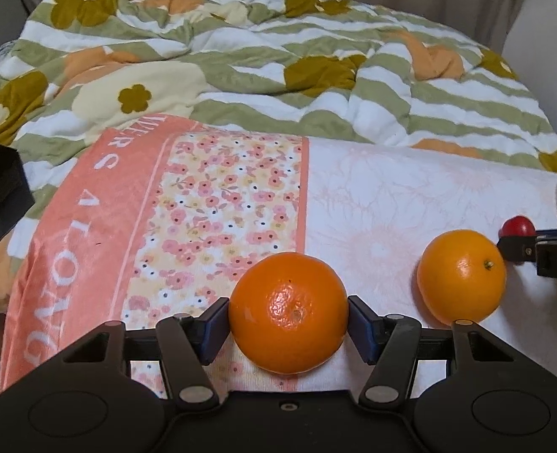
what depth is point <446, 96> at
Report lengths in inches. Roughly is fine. ~25 in
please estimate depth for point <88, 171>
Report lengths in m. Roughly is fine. ~0.22 m
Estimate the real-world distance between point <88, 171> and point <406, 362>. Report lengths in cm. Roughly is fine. ~25 cm
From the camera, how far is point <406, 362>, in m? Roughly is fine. ~0.07 m
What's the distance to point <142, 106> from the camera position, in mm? ~540 mm
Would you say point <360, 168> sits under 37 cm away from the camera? yes
